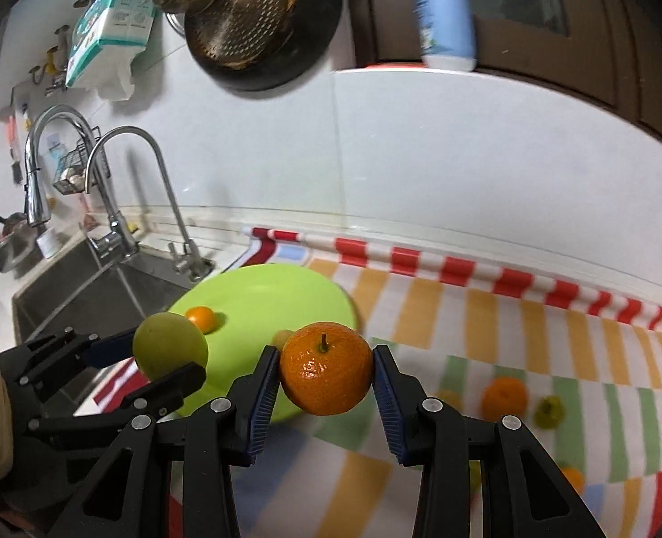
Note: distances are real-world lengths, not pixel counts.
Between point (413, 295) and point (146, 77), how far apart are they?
584 millimetres

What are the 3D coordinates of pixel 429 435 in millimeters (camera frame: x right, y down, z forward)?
(29, 48, 66)

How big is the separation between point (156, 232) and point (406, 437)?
2.168ft

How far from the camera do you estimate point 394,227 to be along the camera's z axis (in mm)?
339

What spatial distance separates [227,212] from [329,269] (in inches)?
8.39

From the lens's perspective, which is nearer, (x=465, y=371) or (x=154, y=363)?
(x=154, y=363)

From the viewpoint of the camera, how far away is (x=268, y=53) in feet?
0.748

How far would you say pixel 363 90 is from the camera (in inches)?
10.06

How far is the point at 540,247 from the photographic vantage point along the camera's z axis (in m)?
0.264

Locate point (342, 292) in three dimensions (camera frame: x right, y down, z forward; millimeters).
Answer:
(12, 25, 295)

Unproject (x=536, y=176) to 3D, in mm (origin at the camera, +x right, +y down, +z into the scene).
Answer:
(220, -102, 226)

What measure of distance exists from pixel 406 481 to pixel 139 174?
71.1 cm

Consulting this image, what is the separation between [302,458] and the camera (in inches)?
6.74

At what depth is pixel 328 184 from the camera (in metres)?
0.344

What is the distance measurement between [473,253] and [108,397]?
45.6 cm

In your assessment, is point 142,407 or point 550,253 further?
point 550,253

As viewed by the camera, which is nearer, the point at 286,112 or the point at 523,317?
the point at 523,317

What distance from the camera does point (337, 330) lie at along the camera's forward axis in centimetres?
11.3

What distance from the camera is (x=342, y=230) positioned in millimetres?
367

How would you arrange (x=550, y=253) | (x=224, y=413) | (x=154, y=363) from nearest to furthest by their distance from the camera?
(x=224, y=413) < (x=154, y=363) < (x=550, y=253)

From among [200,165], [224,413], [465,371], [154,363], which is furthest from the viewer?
[200,165]

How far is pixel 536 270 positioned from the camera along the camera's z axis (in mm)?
265

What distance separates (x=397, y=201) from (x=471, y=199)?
3.52 inches
